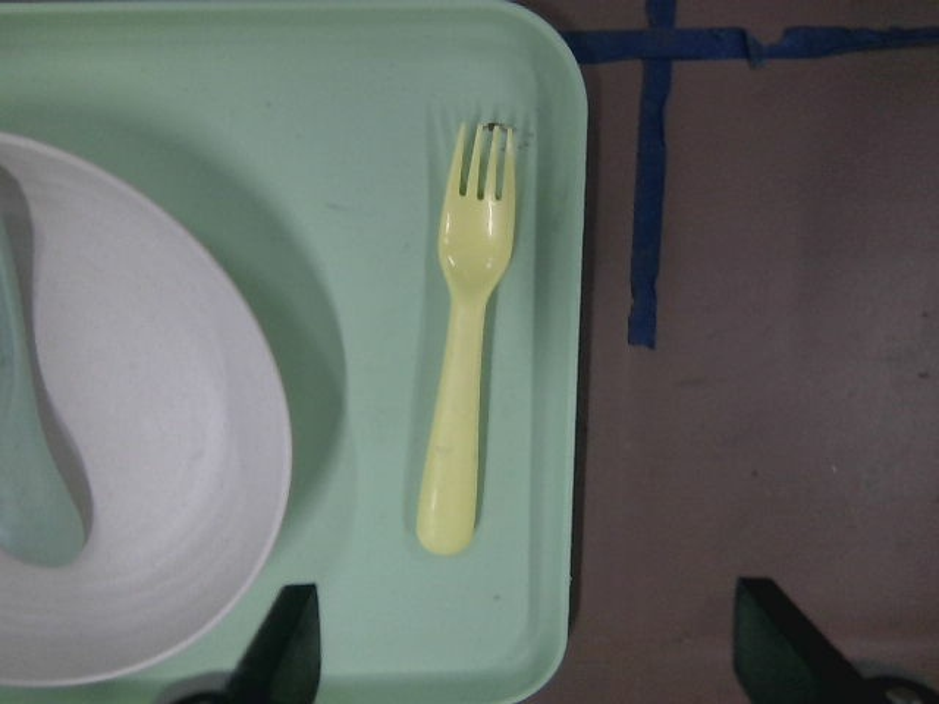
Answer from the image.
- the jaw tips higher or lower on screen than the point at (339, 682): higher
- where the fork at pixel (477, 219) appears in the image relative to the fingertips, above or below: above
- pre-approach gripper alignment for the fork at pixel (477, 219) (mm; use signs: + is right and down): -11, -97
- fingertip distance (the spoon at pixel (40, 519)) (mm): 202
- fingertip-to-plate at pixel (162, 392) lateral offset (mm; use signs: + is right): -125
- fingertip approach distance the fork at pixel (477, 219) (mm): 80
